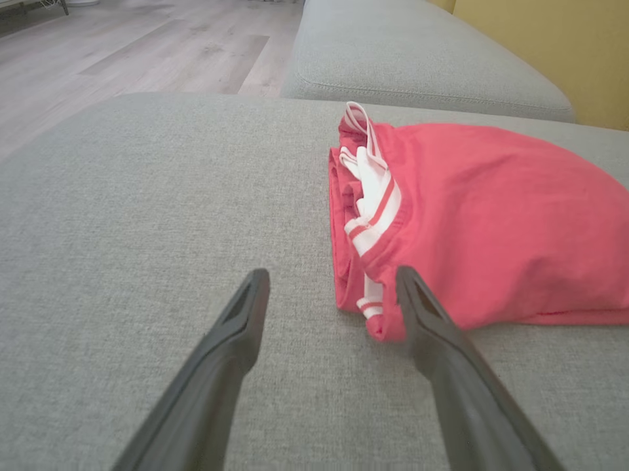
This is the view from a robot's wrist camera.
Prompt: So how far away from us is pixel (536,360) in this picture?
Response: 15.0 cm

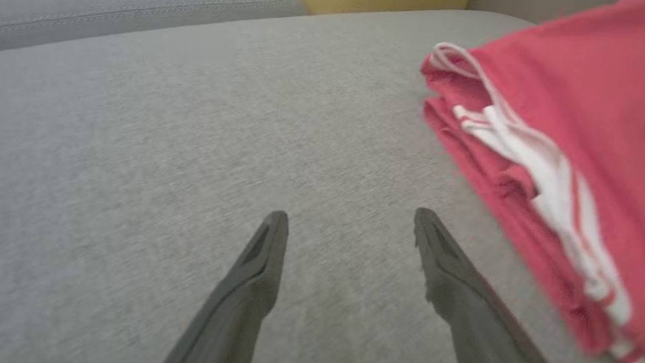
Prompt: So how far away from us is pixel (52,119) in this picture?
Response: 17.0 cm

